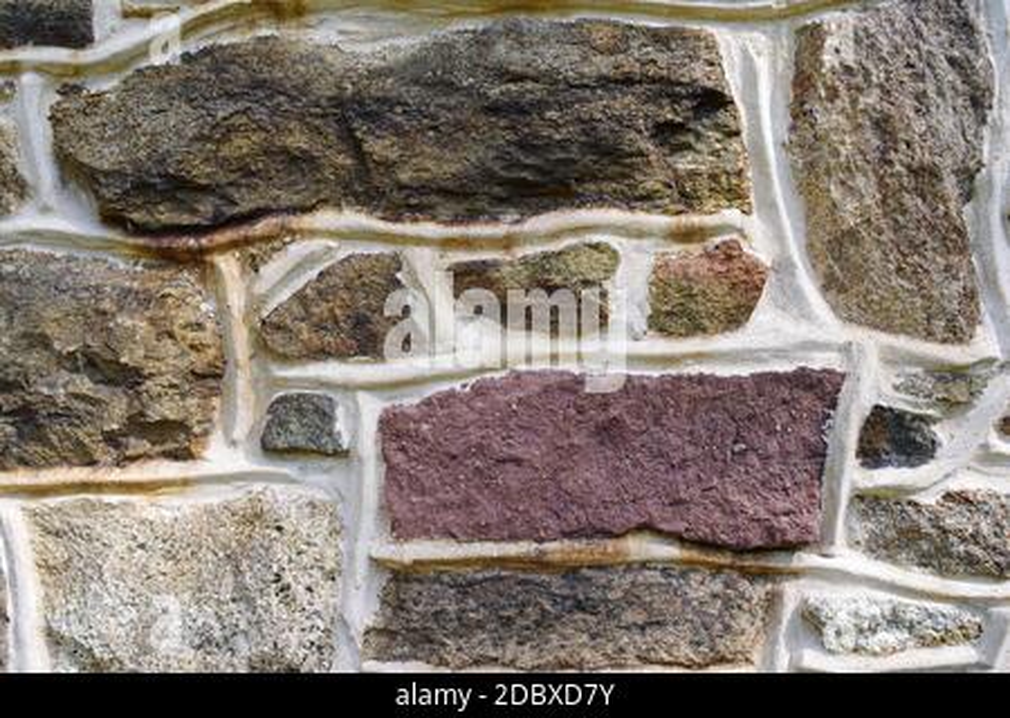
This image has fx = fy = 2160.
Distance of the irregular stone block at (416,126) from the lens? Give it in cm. 175.1 centimeters.
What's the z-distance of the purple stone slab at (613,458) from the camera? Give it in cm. 173.5 centimeters.
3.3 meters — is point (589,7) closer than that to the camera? Yes.
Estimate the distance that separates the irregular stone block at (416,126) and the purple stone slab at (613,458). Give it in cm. 31.2 centimeters.
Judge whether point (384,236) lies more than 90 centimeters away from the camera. Yes.
